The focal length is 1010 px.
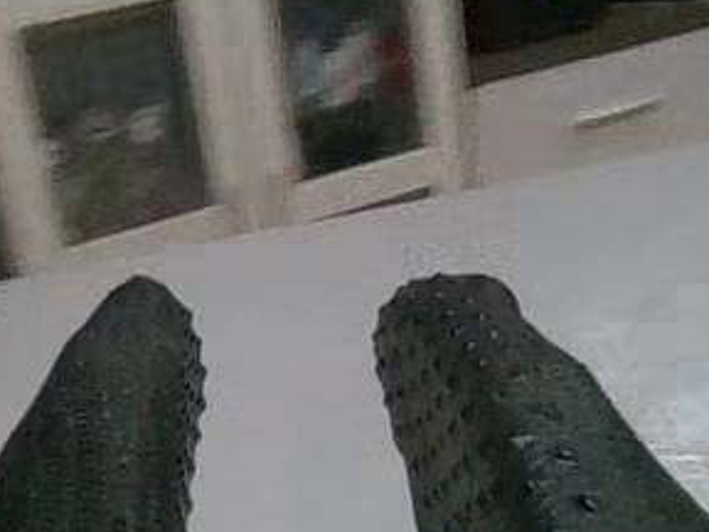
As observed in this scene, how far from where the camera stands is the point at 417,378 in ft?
0.316

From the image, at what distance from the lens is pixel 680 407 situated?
35.5 centimetres

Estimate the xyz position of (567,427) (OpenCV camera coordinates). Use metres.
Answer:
(0.015, 0.011, 0.073)

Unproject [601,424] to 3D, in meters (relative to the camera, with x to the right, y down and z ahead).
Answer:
(0.017, 0.011, 0.074)

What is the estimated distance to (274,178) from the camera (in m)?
1.230

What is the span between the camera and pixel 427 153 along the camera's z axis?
1303 millimetres

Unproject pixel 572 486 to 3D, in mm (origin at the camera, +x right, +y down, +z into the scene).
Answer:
(14, 14, 68)

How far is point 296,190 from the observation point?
4.084 feet

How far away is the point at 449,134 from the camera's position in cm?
130.8

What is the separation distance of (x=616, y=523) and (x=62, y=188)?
114.1 cm

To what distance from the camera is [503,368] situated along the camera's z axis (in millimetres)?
79

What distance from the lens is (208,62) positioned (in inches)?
45.34

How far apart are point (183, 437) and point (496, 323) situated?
0.090 feet

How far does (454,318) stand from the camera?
3.50 inches
